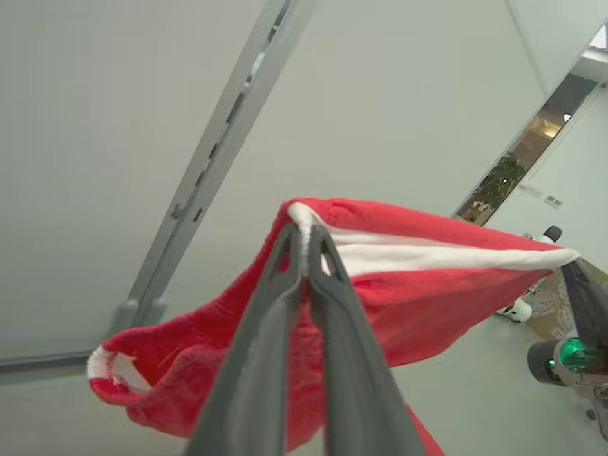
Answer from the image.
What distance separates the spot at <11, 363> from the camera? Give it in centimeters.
56.6
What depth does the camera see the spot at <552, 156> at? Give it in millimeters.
3517
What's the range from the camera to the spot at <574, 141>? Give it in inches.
133.6
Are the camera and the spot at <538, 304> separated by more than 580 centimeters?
no
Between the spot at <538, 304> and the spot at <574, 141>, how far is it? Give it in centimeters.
185.5
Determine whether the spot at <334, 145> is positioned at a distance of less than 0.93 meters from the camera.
yes
